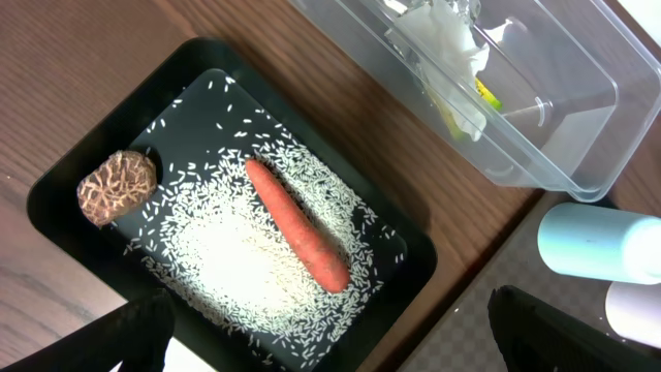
which direction should the robot hand go, and how much, to face the black tray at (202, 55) straight on
Measure in inches. Digits only. Use signs: + is left and down.
Answer: (+4.1, -1.9)
Does reaching the carrot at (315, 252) mean moving the hand left or right?
Answer: left
Along the direction of approach, how far does the black tray lie ahead of the tips? Measure in inches. Digits only.
Answer: 8.6
What is the depth gap between the gripper fingertips and the carrot, along the approach direction only? Measure in inches. Digits only.
Answer: 6.1
